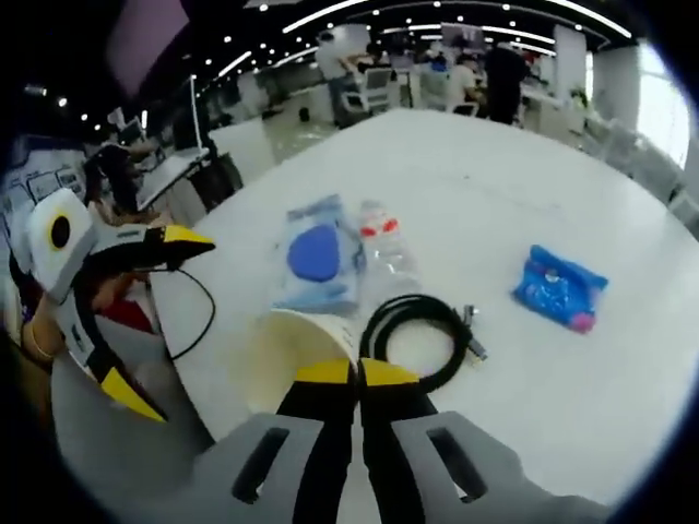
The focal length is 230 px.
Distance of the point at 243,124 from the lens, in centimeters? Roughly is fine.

162 cm.

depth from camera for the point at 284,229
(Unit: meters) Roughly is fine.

0.37 m.

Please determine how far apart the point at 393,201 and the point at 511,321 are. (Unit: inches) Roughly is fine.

11 in.

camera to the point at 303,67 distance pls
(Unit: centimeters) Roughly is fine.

382 cm.

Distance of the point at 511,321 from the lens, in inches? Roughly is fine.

8 in.

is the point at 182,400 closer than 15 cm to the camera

No.

